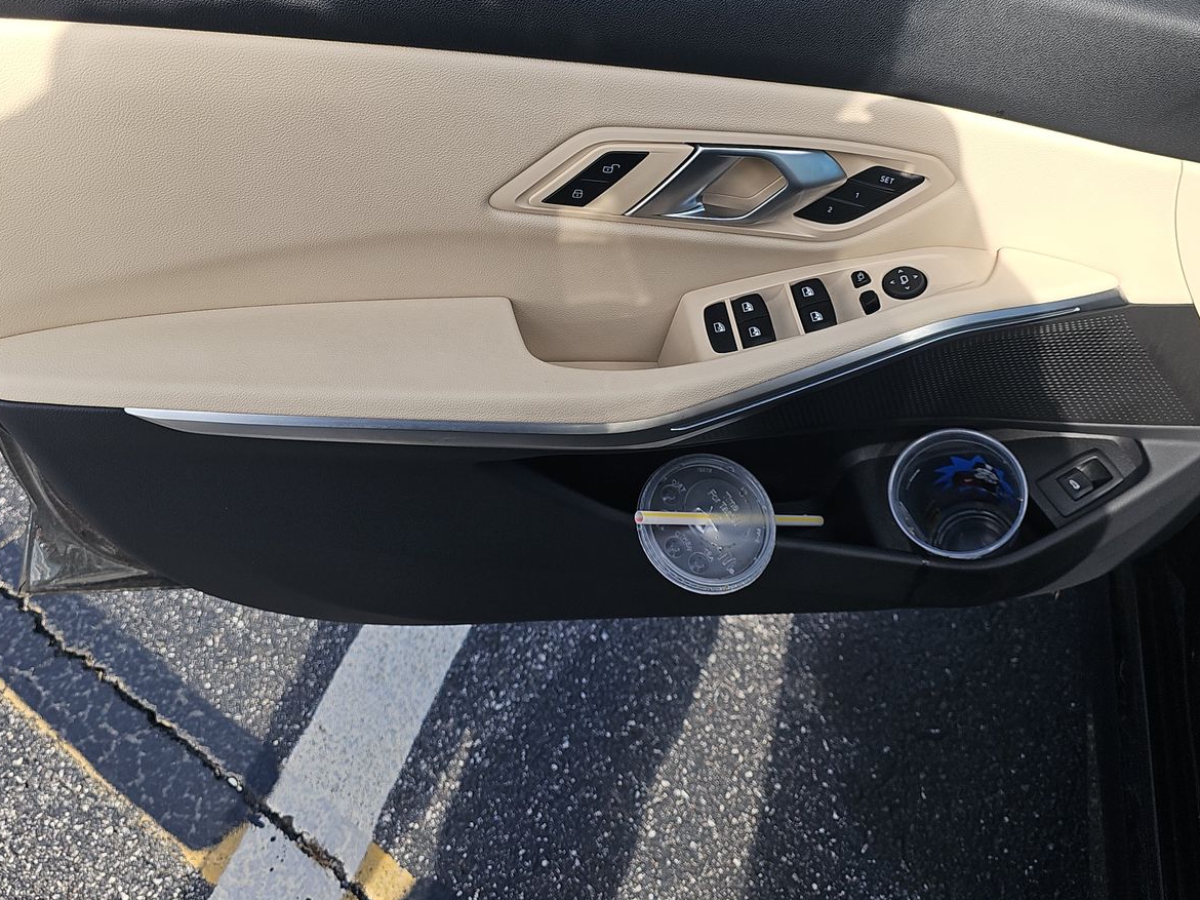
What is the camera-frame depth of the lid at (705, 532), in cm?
75.9
